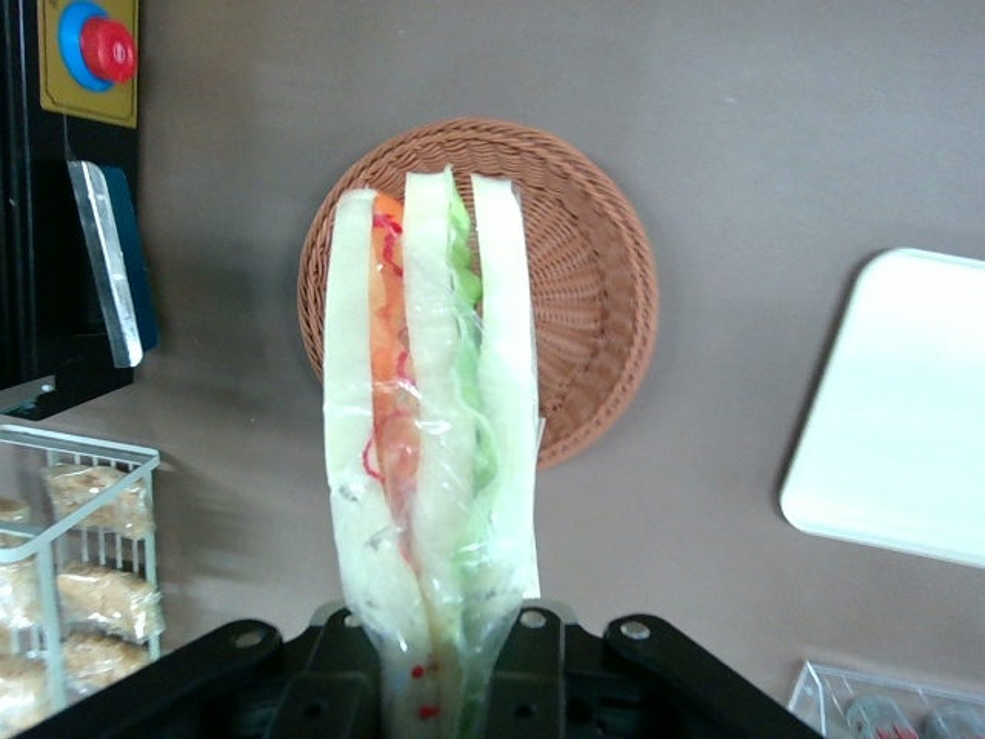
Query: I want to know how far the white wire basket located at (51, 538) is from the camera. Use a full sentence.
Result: The z-distance from the camera to the white wire basket located at (51, 538) is 48.3 centimeters.
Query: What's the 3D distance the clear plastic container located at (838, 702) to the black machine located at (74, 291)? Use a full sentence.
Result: The distance separating the clear plastic container located at (838, 702) and the black machine located at (74, 291) is roughly 80.6 centimeters.
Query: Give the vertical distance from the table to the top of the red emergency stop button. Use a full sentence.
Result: The top of the red emergency stop button is 9.0 centimeters above the table.
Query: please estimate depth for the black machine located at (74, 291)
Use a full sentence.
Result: In this image, the depth of the black machine located at (74, 291) is roughly 46.5 centimeters.
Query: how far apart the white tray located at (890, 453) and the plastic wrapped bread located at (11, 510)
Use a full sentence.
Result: Measured point to point, the white tray located at (890, 453) and the plastic wrapped bread located at (11, 510) are 88.1 centimeters apart.
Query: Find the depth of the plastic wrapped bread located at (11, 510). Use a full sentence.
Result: The depth of the plastic wrapped bread located at (11, 510) is 63.2 centimeters.
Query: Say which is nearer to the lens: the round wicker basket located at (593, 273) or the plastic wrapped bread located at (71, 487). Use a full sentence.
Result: Of the round wicker basket located at (593, 273) and the plastic wrapped bread located at (71, 487), the lower depth value goes to the round wicker basket.
